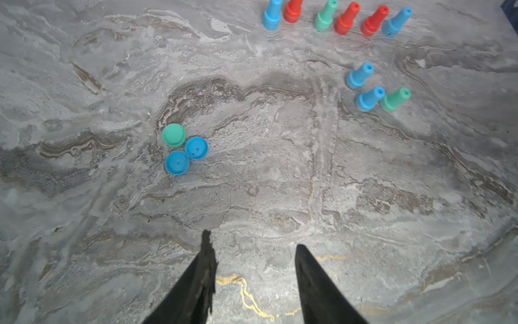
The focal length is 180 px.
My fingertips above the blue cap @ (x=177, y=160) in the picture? No.
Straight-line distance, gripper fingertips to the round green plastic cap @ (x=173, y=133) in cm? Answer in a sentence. The gap from the gripper tips to the round green plastic cap @ (x=173, y=133) is around 17.2 centimeters.
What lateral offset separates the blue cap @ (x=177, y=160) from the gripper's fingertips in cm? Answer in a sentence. Seen from the wrist camera, the blue cap @ (x=177, y=160) is offset from the fingertips by 9.0 centimeters left.
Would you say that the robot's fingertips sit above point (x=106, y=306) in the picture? Yes.
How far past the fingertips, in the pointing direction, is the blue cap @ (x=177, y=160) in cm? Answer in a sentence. The forward distance from the fingertips along the tool axis to the blue cap @ (x=177, y=160) is 12.2 centimeters.
